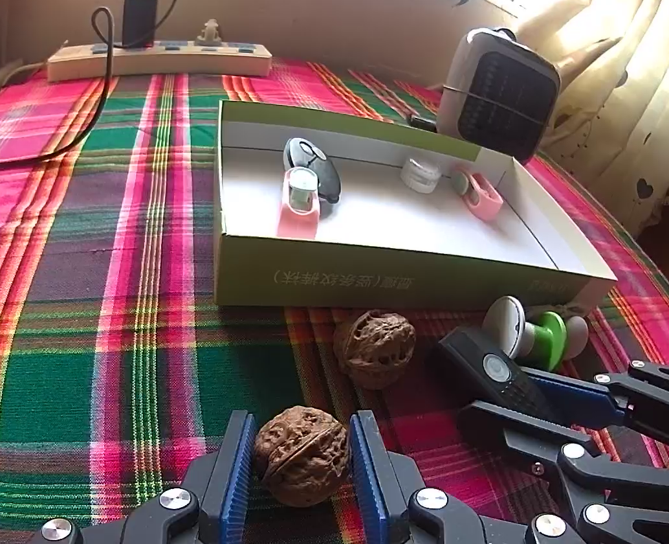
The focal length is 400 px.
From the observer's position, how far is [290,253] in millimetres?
141

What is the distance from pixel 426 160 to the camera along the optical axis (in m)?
0.295

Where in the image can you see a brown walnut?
[302,453]

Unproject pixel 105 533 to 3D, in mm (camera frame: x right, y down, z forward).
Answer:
(-47, 53, 59)

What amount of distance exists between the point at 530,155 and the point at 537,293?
0.245 m

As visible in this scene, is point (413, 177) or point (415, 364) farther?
point (413, 177)

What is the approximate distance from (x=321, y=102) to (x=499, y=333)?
1.014 feet

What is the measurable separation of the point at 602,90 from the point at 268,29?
23.29 inches

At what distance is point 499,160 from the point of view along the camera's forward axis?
30.9 cm

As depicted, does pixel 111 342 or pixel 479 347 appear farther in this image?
pixel 479 347

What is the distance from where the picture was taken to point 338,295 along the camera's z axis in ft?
0.536

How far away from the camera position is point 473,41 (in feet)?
1.040

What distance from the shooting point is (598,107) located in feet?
1.889

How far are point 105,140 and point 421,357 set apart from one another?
242 mm

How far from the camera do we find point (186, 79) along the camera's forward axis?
362mm

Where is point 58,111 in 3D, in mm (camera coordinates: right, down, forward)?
(-226, -146, 259)

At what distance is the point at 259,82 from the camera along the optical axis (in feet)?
1.273

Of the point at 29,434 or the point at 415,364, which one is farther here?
the point at 415,364
